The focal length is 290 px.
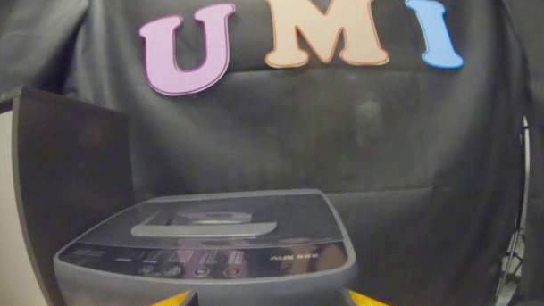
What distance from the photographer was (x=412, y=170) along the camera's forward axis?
2.346ft

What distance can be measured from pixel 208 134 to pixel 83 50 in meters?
0.605

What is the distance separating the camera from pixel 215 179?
0.742 metres

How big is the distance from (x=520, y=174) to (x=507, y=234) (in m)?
0.232

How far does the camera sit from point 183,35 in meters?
0.773

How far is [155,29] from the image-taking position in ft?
2.552

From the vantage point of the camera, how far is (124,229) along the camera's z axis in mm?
379

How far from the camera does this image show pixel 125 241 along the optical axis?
33.2 cm

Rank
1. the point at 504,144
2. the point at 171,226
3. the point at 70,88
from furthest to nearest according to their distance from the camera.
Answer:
1. the point at 70,88
2. the point at 504,144
3. the point at 171,226

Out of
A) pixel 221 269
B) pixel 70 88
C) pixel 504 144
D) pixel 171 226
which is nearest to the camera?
pixel 221 269

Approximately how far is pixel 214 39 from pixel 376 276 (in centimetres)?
88.1

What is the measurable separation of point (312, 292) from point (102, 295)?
219 mm

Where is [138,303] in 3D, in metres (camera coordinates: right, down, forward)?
(-0.131, 0.163, 0.224)

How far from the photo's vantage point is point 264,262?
0.839 ft

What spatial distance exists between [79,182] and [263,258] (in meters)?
0.321

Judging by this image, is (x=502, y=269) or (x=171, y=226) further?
(x=502, y=269)

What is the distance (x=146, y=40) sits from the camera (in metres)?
0.781

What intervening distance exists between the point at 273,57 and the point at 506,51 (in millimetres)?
801

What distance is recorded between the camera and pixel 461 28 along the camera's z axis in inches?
28.11

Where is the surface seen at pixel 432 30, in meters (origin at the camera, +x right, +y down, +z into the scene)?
(0.479, -0.441, 0.719)

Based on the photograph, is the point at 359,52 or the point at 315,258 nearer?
the point at 315,258

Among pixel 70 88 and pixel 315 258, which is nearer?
pixel 315 258

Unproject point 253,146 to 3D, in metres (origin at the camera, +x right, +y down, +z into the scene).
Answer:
(-0.048, -0.019, 0.741)
